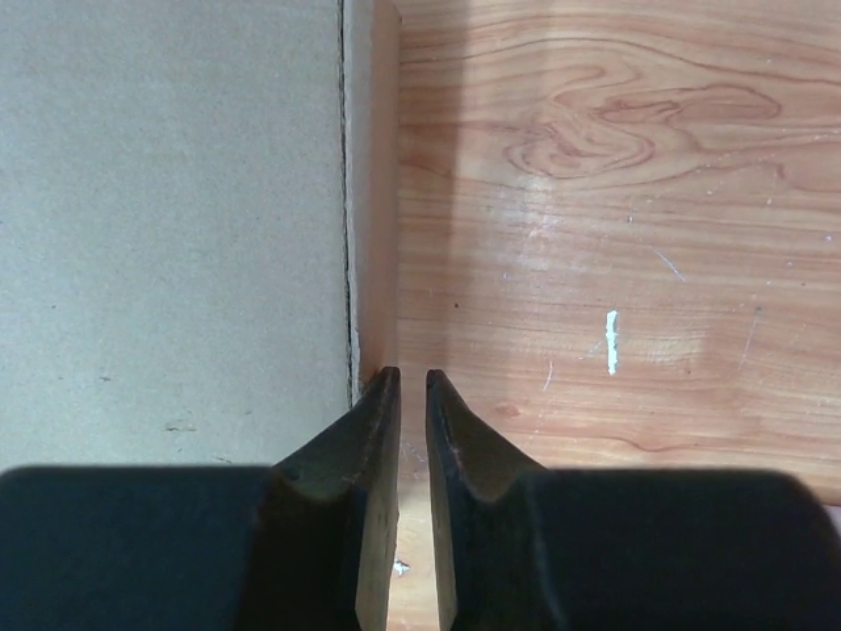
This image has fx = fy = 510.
Q1. Compute the depth of the formed cardboard box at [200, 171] in camera coordinates.
A1. around 16.8 centimetres

Q2. teleop check: sideways distance from claw to the formed cardboard box?
A2. left by 6.5 centimetres

